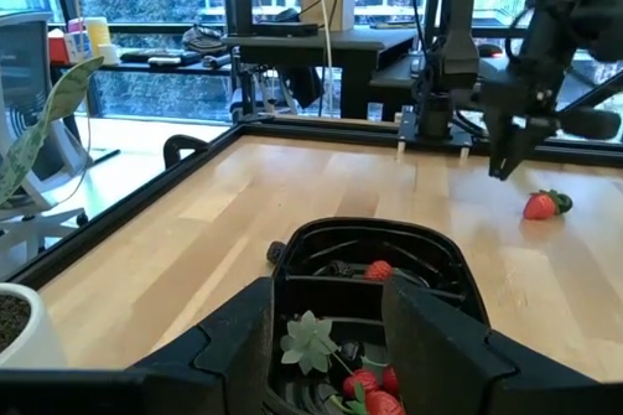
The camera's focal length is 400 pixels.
Question: by how far is the strawberry near [384, 409] above or below the gripper axis in the wrist cam image
Answer: Down by 12.1 cm.

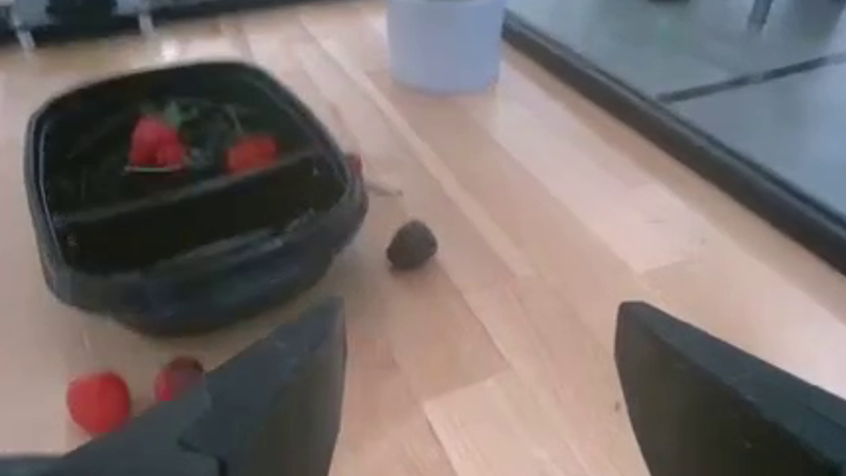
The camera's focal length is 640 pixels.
Question: by how far is the strawberry near [97, 396] above or below the gripper axis in the wrist cam image
Answer: Down by 9.8 cm.

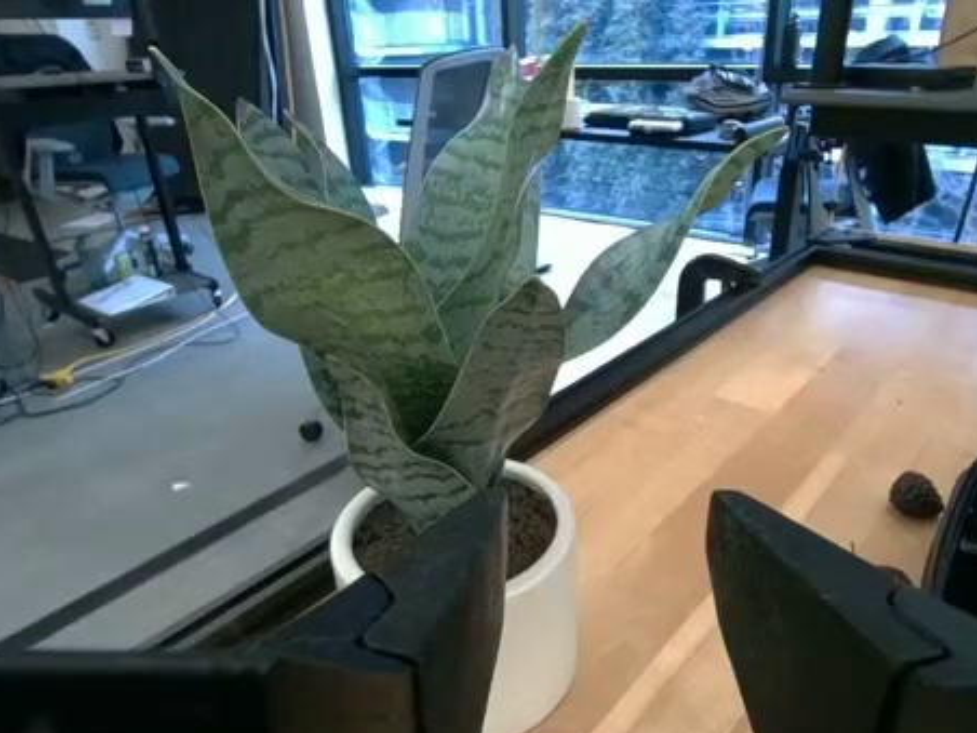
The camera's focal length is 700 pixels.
Question: by how far is the potted plant near [426, 323] above or below the gripper axis in the wrist cam image
Answer: Up by 0.9 cm.

